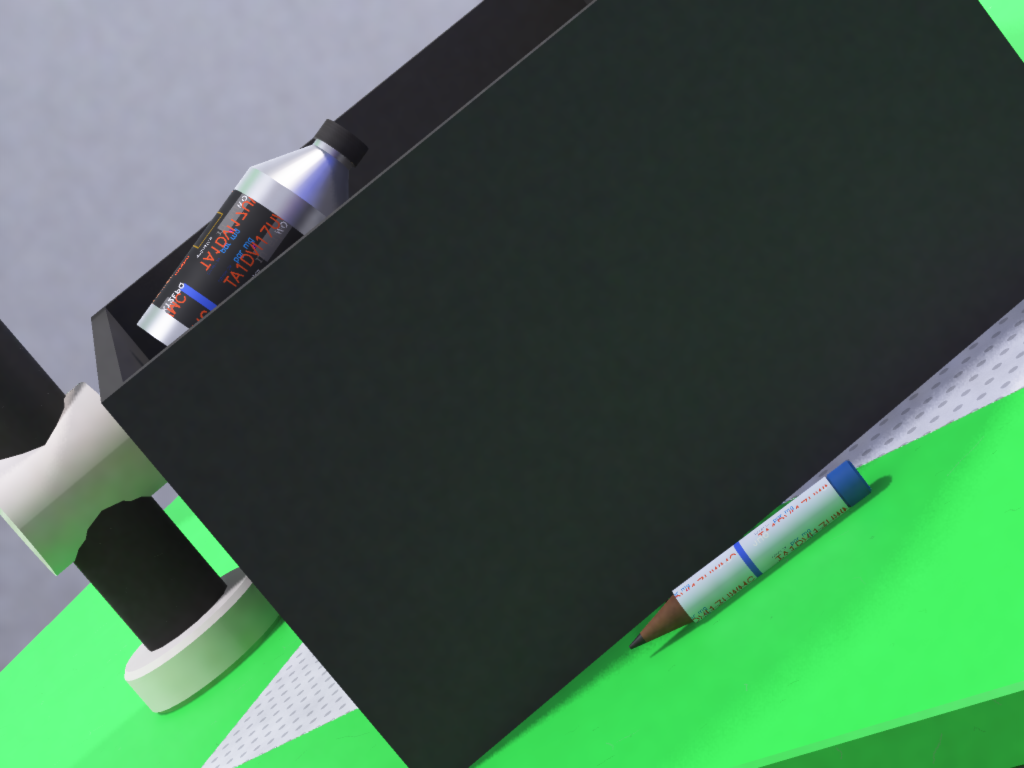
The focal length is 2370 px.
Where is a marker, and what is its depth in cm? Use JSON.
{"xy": [758, 551], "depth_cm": 96.4}
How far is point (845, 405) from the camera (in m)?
1.033
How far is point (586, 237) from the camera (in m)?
1.005
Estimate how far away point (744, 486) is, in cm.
102.8
